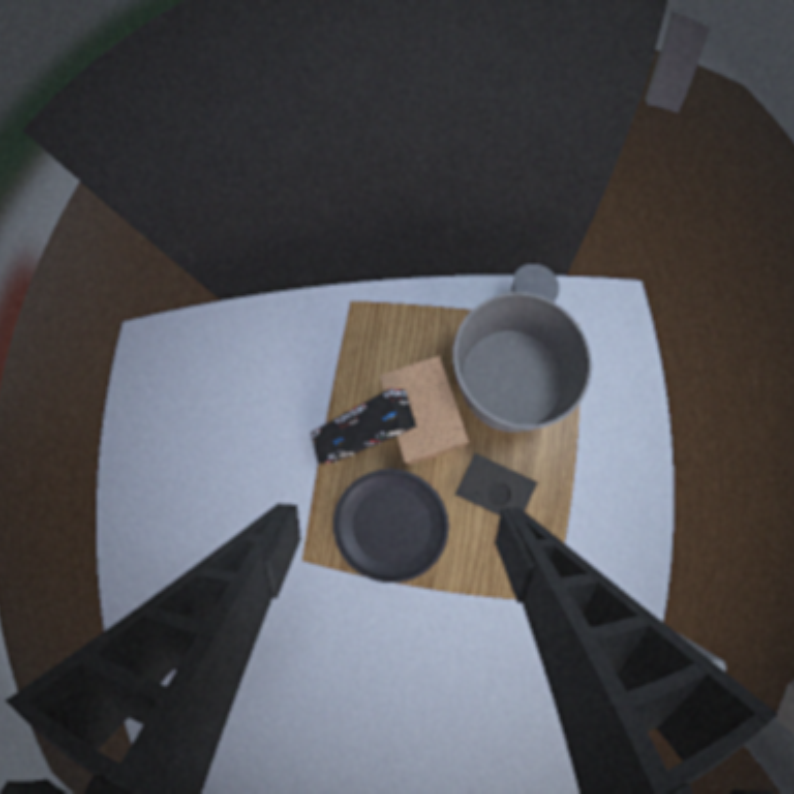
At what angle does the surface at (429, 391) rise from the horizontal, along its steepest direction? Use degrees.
~0 deg

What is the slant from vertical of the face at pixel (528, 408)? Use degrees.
~90 deg

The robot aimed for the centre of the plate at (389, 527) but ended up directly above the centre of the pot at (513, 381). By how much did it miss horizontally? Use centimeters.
~24 cm

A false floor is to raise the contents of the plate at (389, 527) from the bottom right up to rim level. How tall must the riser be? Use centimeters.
~1 cm

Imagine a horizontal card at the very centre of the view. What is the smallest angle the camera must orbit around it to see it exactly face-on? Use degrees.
~16 deg

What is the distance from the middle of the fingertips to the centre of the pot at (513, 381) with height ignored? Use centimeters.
~17 cm

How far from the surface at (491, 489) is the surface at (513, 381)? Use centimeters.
~14 cm

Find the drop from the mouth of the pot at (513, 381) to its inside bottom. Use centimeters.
~8 cm

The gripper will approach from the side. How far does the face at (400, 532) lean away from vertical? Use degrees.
~90 deg

